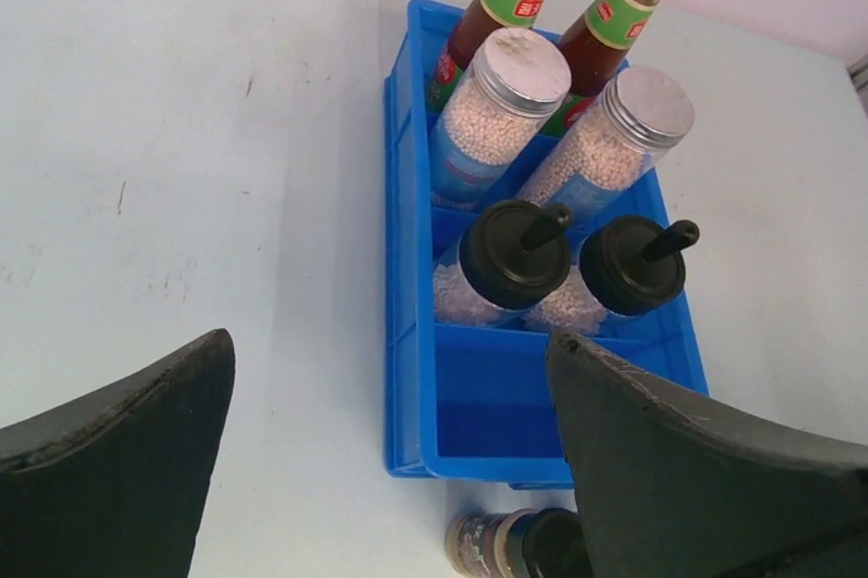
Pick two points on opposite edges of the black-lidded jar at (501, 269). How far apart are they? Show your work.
Physical span ≈ 7.5 cm
Opposite edges: (500, 324), (503, 201)
Span in the image = √((503 - 500)² + (324 - 201)²) = 123 px
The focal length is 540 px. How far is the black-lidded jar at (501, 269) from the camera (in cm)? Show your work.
Depth = focal length · physical span / span in the image = 540 · 7.5 / 123 = 32.9 cm
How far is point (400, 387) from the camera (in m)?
0.344
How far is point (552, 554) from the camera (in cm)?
25.4
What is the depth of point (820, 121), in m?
0.678
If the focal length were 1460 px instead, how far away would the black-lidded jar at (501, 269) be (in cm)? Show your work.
Depth = focal length · physical span / span in the image = 1460 · 7.5 / 123 = 89.0 cm
